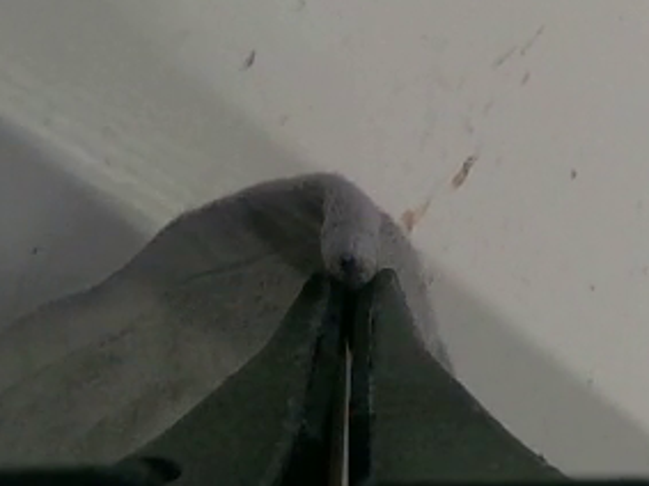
Depth reading at pixel column 487, row 179?
a. 36.6 centimetres
b. 110.9 centimetres
c. 63.7 centimetres
a

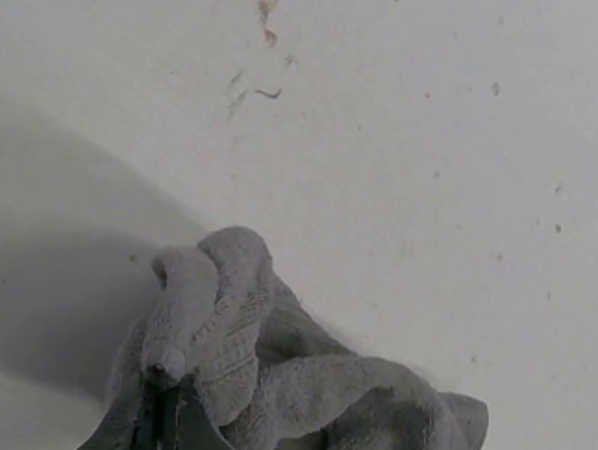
Depth reading at pixel column 537, row 367?
a. 20.2 centimetres
b. 31.3 centimetres
c. 75.1 centimetres
d. 48.5 centimetres
d

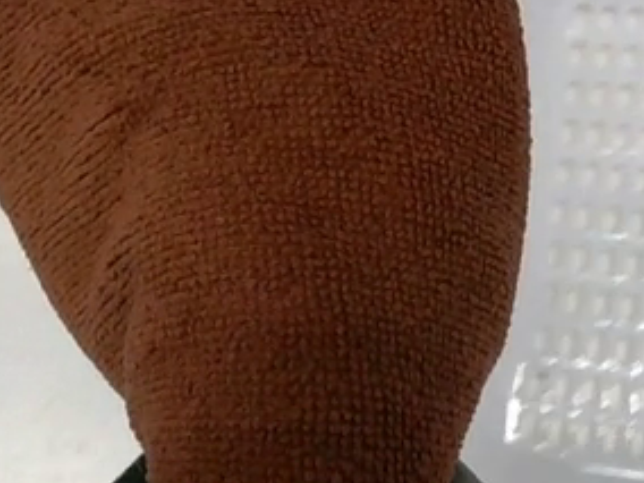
Depth reading at pixel column 558, row 51?
a. 165.3 centimetres
b. 15.7 centimetres
c. 75.4 centimetres
d. 34.4 centimetres
d

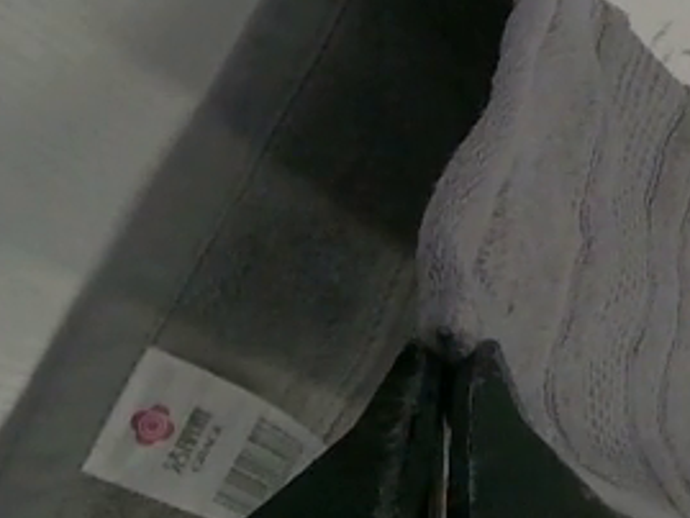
Depth reading at pixel column 209, row 91?
a. 13.9 centimetres
b. 22.5 centimetres
b

